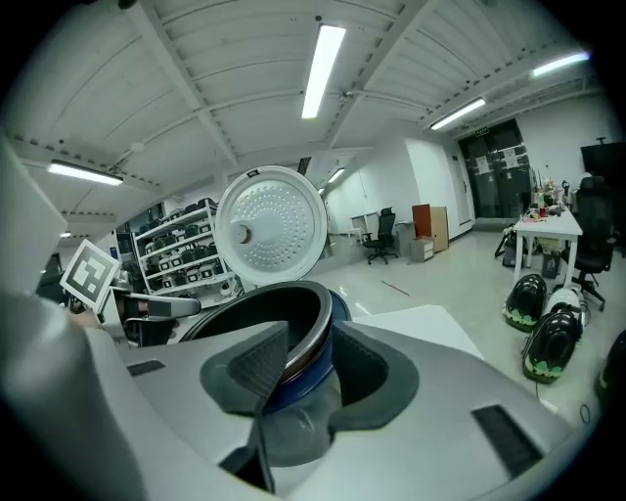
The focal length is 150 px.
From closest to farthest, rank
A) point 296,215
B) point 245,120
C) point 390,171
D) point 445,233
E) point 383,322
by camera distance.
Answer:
point 296,215 < point 383,322 < point 245,120 < point 445,233 < point 390,171

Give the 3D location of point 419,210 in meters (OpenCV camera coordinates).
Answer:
(2.071, -0.700, 2.412)

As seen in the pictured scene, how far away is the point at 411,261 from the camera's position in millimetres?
2388

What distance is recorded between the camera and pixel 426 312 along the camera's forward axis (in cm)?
36.3

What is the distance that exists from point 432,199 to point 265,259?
346.6 cm

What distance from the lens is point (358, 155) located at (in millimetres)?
3655

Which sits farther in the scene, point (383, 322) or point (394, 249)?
point (394, 249)

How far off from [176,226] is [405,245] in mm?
4587

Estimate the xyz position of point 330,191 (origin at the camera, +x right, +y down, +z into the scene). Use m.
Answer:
(0.793, -2.311, 5.822)

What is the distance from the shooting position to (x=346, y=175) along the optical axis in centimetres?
449.8

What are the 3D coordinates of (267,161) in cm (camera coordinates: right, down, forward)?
(-88.8, -175.6, 272.0)

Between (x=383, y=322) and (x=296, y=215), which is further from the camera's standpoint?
(x=383, y=322)

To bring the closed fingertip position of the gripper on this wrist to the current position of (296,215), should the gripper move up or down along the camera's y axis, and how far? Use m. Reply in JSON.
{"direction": "up", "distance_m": 0.120}

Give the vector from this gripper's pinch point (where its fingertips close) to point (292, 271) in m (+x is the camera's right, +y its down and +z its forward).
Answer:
(-0.032, -0.001, 0.208)

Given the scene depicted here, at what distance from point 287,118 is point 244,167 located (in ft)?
4.263

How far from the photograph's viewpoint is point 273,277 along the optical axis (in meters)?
0.319

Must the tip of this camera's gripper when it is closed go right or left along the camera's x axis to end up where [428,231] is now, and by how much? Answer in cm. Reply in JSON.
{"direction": "right", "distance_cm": 218.7}

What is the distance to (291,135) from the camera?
2417 millimetres

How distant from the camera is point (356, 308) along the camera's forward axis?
1653mm

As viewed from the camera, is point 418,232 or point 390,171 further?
point 390,171

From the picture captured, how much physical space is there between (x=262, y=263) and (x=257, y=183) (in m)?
0.183

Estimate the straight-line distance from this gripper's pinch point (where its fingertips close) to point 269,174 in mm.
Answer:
297

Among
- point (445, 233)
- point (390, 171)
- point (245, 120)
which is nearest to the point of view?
point (245, 120)

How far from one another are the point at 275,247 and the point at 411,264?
2687mm

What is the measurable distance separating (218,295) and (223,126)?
2.982 m

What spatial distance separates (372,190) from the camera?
364.0 cm

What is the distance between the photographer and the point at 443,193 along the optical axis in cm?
245.9
